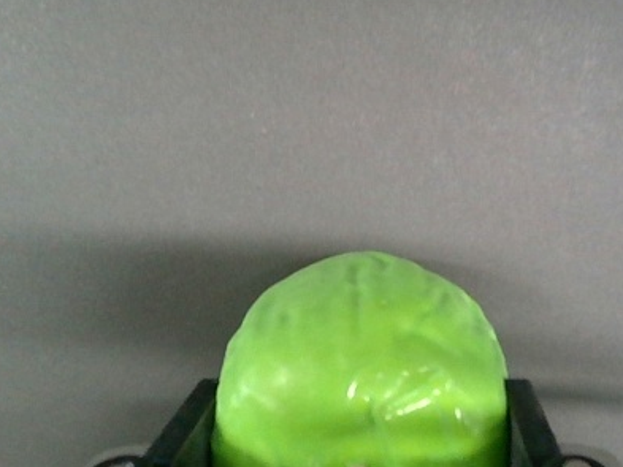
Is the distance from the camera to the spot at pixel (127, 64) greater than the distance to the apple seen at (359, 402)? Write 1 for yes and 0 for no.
1
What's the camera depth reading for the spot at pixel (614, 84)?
0.175 metres.
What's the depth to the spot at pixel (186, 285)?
0.199 metres.
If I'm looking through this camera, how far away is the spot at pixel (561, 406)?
0.187 metres.
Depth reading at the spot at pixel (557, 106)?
0.178 metres.
